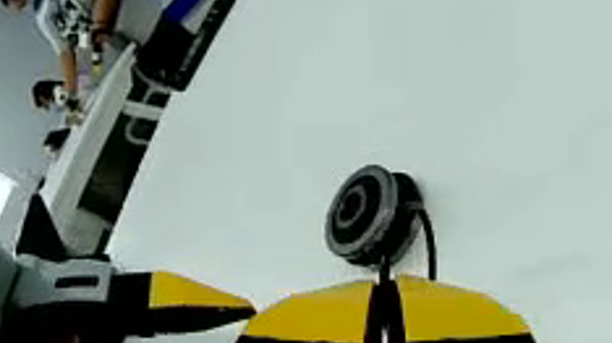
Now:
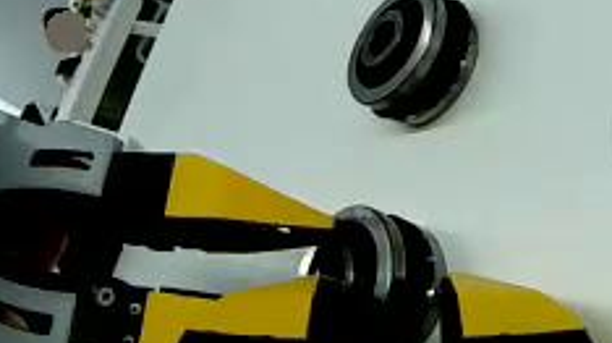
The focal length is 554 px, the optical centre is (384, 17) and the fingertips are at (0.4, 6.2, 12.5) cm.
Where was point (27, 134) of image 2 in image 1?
[50, 269]
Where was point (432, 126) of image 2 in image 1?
[392, 267]
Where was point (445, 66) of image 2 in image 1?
[398, 230]
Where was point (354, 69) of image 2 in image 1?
[330, 228]
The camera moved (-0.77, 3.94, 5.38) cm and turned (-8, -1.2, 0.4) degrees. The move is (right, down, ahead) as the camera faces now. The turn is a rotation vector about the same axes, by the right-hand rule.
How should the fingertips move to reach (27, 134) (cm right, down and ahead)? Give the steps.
Match in image 1: (50, 269)
Lens distortion: too large to triangulate
Estimated depth: about 15.3 cm
Right of the camera: about -11.8 cm
Down from the camera: about 3.9 cm
From the fingertips = (right, down, depth) - fingertips = (-11.8, 3.9, 15.3) - (0.4, 6.2, 12.5) = (-12.2, -2.3, 2.8) cm
Between the fingers? no
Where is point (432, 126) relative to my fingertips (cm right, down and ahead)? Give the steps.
Match in image 1: (392, 267)
Lens distortion: too large to triangulate
Estimated depth: about 16.4 cm
Right of the camera = (x - centre x) * depth / focal length = (432 - 384) * 16.4 / 554 = 1.4 cm
Down from the camera = (y - centre y) * depth / focal length = (126 - 17) * 16.4 / 554 = 3.2 cm
From the fingertips = (right, down, depth) - fingertips = (1.4, 3.2, 16.4) - (0.4, 6.2, 12.5) = (1.0, -3.0, 3.9) cm
Between the fingers? no
